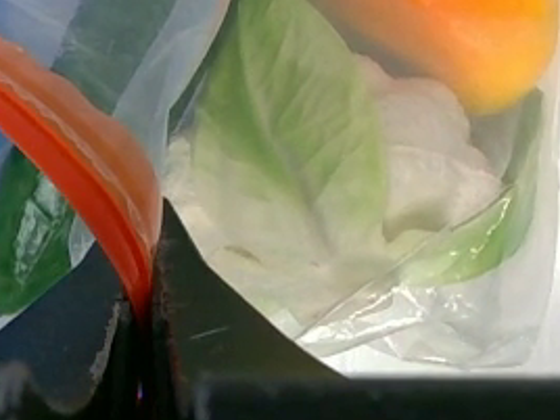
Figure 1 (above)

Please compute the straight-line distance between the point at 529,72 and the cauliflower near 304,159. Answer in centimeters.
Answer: 8.5 centimeters or so.
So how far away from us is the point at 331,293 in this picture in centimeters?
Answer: The point at 331,293 sits about 31.0 centimeters away.
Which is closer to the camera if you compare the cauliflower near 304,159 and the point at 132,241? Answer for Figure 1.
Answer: The point at 132,241 is the nearer one.
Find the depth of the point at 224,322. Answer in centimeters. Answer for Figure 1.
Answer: 9.1 centimeters.
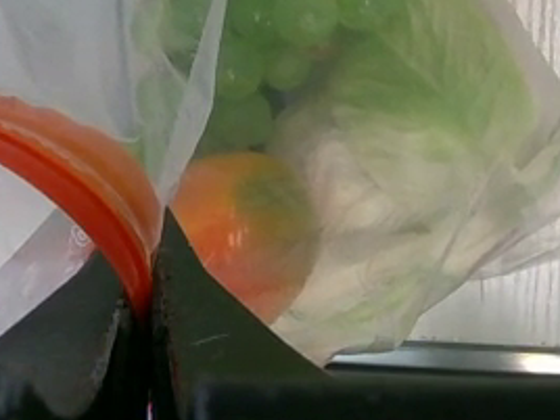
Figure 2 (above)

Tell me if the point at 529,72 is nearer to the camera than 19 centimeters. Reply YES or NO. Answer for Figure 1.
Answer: NO.
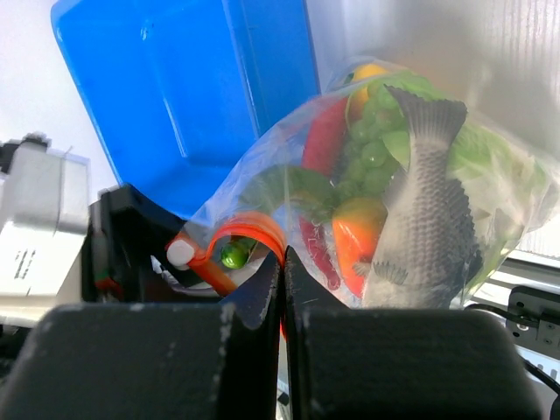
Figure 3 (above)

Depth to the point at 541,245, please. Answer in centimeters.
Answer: Maybe 31.1 centimeters.
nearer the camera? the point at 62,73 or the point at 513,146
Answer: It looks like the point at 513,146 is nearer.
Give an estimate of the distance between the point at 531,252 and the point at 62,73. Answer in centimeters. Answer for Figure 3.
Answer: I'd say 87.4 centimeters.
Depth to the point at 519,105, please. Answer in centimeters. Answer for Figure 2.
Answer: 33.9 centimeters from the camera.
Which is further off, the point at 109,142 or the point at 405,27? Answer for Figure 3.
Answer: It would be the point at 109,142.
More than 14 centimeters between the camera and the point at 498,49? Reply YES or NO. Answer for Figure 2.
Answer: YES.
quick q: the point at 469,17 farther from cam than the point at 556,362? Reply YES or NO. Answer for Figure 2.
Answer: NO.
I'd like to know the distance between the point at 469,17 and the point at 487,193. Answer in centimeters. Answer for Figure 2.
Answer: It's about 7.1 centimeters.
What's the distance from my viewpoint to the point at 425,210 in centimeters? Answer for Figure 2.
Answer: About 33.6 centimeters from the camera.
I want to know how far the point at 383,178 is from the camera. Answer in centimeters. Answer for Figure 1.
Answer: It's 28.9 centimeters away.
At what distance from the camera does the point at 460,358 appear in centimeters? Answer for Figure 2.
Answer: It's roughly 38.4 centimeters from the lens.
